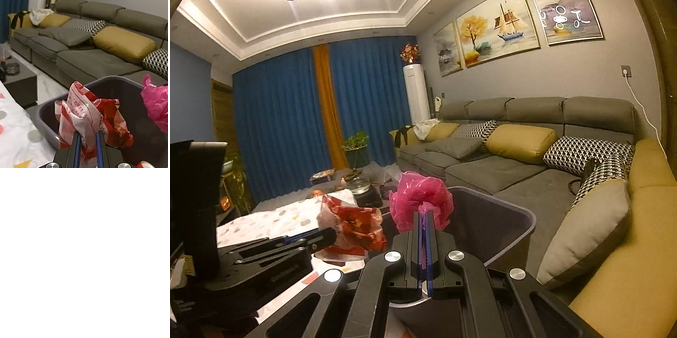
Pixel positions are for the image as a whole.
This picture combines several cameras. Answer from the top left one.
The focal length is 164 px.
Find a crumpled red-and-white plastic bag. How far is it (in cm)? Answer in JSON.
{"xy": [91, 113], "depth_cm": 11.6}
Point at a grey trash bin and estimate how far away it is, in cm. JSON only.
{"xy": [48, 113], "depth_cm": 27.5}
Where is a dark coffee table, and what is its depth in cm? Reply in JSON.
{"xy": [15, 78], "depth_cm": 90.9}
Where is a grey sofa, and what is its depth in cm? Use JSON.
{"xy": [102, 53], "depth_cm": 158.9}
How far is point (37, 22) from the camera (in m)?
2.229
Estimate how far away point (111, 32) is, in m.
1.632
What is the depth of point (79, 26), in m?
1.871
